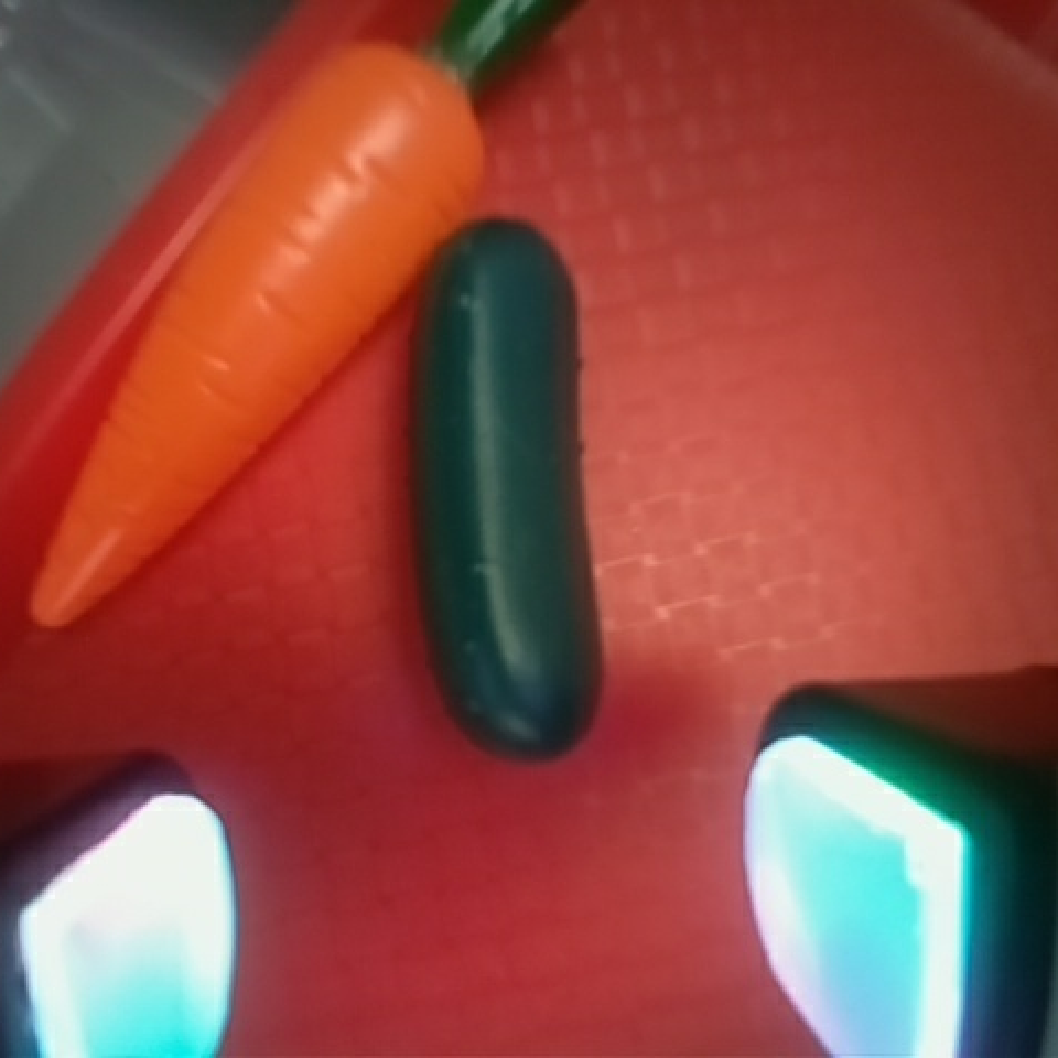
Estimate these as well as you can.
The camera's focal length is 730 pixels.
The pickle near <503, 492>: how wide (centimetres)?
2.2 centimetres
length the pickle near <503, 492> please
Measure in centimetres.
7.1 centimetres
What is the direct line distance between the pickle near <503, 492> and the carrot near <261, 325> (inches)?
1.6 inches
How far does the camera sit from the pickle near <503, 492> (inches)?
3.6 inches
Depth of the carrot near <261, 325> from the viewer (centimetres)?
9.6 centimetres
